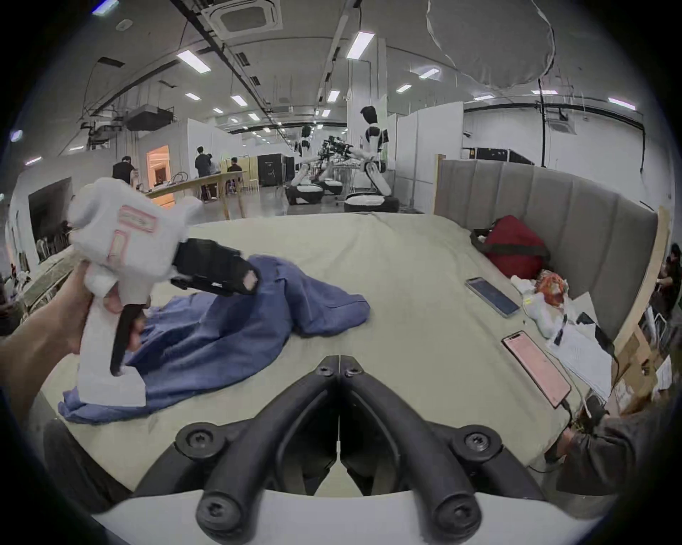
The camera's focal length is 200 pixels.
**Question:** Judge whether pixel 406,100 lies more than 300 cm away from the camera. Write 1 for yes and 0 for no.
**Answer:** 1

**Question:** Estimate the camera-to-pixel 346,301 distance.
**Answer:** Around 35.3 cm.

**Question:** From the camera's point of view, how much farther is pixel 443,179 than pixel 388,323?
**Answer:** Something like 62.7 cm.

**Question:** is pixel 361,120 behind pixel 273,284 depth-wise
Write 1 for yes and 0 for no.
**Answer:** 1

